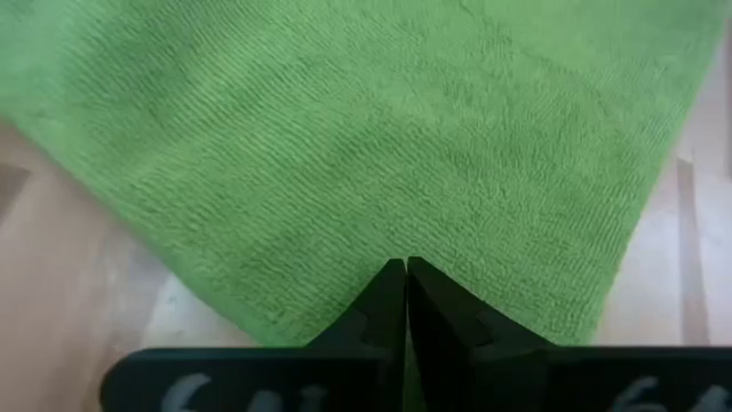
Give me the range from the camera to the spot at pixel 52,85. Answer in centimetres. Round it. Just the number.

10

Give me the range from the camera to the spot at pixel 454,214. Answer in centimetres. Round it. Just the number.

12

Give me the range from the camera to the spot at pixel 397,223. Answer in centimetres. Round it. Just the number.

12

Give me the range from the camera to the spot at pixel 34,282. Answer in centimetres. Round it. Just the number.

9

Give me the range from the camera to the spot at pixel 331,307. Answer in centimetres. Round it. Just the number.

11

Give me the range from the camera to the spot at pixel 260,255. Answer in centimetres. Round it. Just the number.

11

